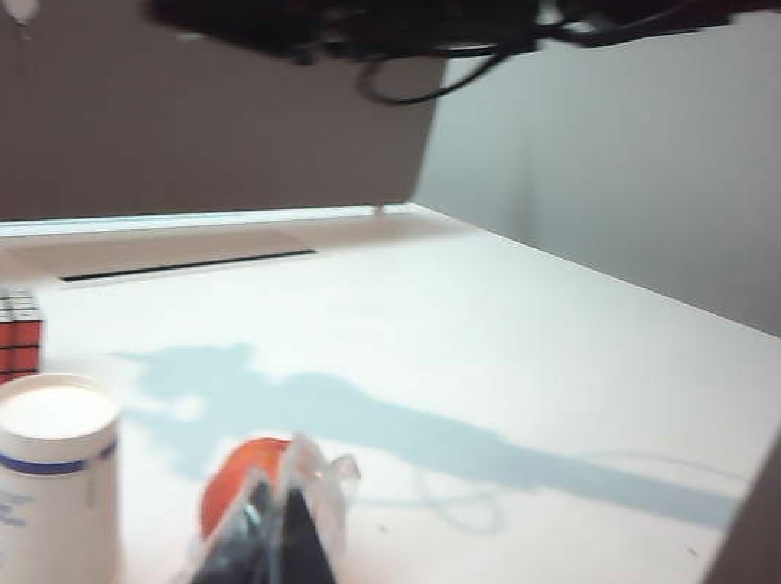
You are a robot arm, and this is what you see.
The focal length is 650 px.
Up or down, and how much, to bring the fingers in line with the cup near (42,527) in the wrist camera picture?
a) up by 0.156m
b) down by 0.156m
b
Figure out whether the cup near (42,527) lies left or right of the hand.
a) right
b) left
b
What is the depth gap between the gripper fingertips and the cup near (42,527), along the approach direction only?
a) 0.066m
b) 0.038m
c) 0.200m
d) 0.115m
d
